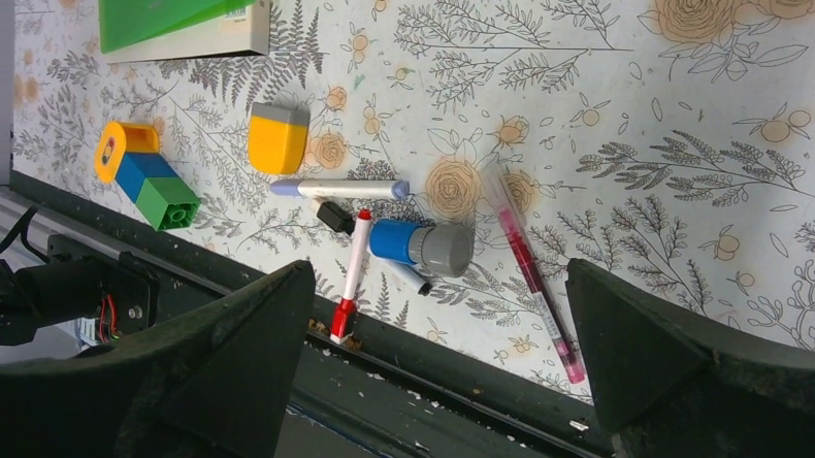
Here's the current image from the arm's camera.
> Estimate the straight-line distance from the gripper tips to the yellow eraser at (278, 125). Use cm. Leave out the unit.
23.8
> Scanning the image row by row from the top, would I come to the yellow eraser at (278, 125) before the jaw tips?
yes
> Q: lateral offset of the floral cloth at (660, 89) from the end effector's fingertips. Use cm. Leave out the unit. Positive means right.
+11.9
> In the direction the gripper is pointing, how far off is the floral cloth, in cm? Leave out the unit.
12.5
